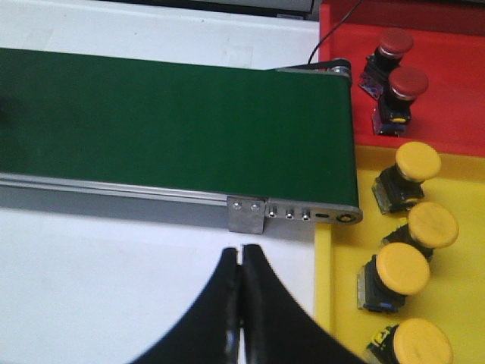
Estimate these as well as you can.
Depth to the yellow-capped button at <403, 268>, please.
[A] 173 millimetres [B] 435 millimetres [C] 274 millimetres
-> [C] 274 millimetres
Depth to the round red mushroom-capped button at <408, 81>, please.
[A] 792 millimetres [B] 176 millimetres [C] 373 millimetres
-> [C] 373 millimetres
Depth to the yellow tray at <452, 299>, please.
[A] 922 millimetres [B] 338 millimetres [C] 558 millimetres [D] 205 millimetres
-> [B] 338 millimetres
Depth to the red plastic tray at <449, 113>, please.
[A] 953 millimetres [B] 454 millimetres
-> [B] 454 millimetres
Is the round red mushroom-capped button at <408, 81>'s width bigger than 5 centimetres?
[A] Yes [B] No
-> [B] No
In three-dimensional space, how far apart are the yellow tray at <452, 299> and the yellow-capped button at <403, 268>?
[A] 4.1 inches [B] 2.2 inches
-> [A] 4.1 inches
